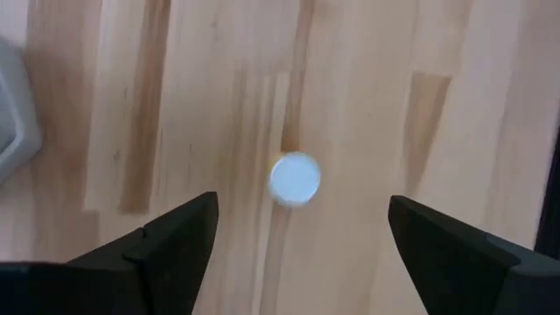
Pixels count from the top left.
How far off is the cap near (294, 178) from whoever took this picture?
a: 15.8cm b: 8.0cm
a: 15.8cm
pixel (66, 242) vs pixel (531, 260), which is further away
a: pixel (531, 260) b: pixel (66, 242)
b: pixel (66, 242)
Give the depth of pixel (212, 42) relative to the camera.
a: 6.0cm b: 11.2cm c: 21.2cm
c: 21.2cm
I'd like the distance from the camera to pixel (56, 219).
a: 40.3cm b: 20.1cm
b: 20.1cm
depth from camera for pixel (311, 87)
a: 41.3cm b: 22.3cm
b: 22.3cm
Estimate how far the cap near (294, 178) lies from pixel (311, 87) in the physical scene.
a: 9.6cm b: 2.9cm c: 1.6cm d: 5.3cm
a: 9.6cm
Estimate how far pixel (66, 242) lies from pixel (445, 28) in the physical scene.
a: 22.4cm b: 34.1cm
b: 34.1cm
